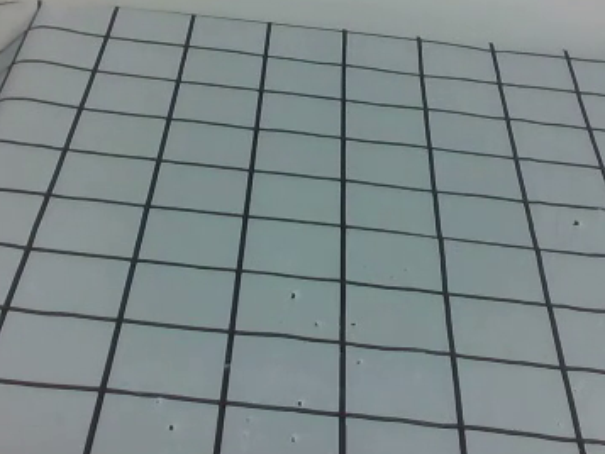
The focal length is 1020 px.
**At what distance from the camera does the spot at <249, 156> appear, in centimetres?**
Around 57.6 centimetres.

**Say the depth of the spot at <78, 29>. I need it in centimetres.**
67.2 centimetres from the camera.

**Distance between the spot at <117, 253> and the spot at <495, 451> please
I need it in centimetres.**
Somewhere around 20.1 centimetres.

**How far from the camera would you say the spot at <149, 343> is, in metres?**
The camera is 0.450 metres from the spot at <149, 343>.

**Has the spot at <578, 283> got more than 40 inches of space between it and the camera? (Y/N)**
N

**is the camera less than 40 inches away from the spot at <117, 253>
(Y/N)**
Y

